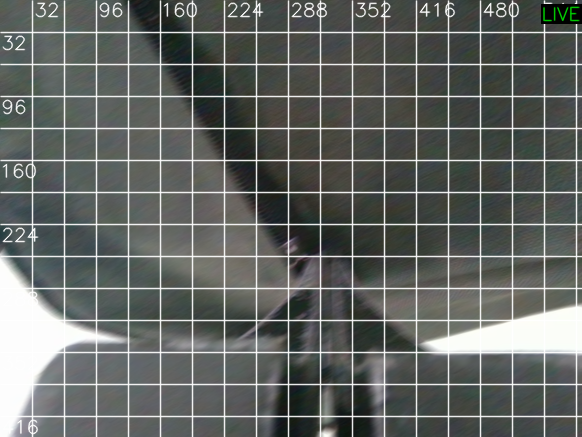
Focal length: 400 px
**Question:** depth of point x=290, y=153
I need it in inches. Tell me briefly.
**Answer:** Depth: 5.8 inches.

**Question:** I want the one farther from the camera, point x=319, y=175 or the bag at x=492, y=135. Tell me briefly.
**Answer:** Point x=319, y=175 is the farther one.

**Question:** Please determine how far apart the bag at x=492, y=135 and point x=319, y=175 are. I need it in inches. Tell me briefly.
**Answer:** It comes to 2.3 inches.

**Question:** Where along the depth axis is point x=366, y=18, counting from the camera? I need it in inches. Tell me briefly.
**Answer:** The depth is 4.6 inches.

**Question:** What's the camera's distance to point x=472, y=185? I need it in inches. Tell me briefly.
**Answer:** I'd say 4.7 inches.

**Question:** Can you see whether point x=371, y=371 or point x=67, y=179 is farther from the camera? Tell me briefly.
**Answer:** Point x=67, y=179 is deeper.

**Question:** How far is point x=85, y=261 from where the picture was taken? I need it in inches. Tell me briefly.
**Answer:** About 9.3 inches from the camera.

